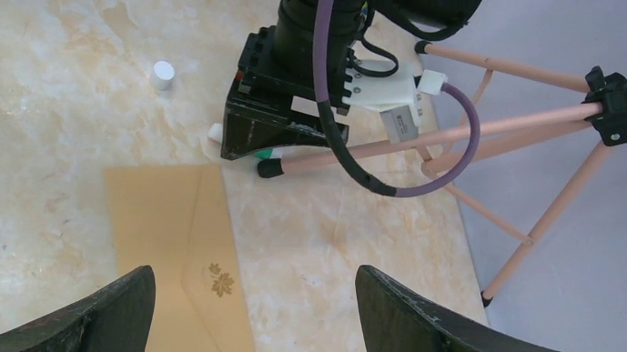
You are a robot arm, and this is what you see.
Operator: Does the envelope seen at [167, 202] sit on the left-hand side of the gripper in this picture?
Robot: yes
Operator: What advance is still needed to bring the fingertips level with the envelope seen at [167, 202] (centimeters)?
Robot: 16.5
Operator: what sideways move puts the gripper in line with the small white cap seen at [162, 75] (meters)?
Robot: 0.091 to the left
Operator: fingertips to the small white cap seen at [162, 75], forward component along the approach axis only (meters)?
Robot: 0.258
